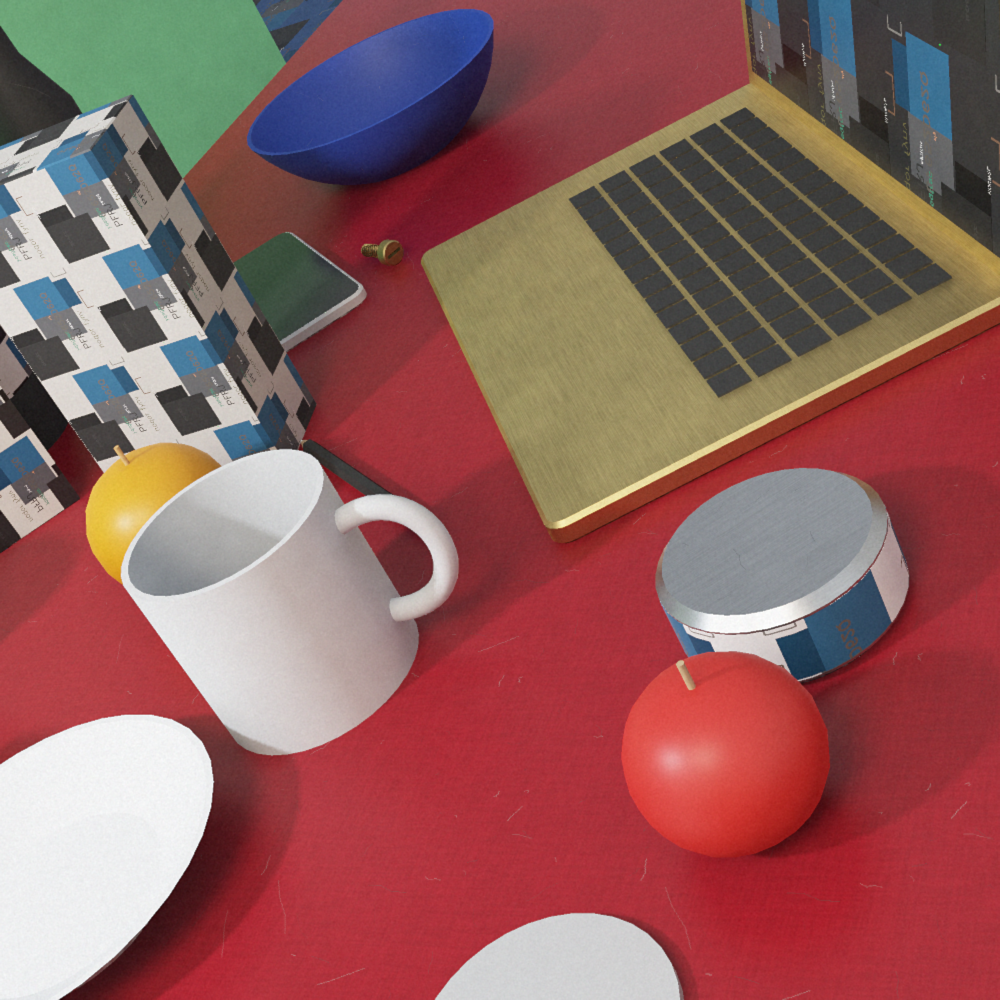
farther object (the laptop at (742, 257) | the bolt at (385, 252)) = The bolt
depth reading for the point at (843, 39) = 79.4 centimeters
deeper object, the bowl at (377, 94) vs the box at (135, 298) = The bowl
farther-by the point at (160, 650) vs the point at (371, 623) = 11.2 centimeters
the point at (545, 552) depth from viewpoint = 69.7 centimeters
